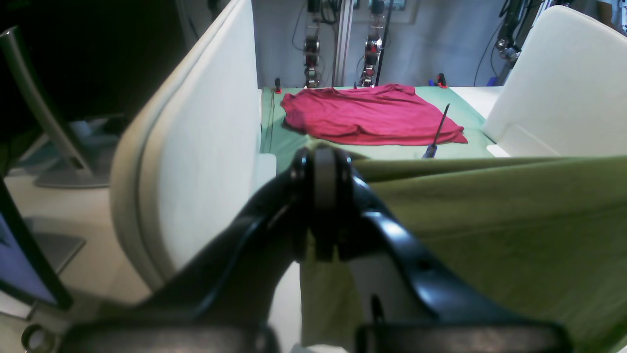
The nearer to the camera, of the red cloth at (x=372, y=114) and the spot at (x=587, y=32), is the spot at (x=587, y=32).
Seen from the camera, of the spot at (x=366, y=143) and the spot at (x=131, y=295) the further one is the spot at (x=366, y=143).
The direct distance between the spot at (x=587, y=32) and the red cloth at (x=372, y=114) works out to 0.622 metres.
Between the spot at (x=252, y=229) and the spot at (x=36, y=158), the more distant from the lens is the spot at (x=36, y=158).
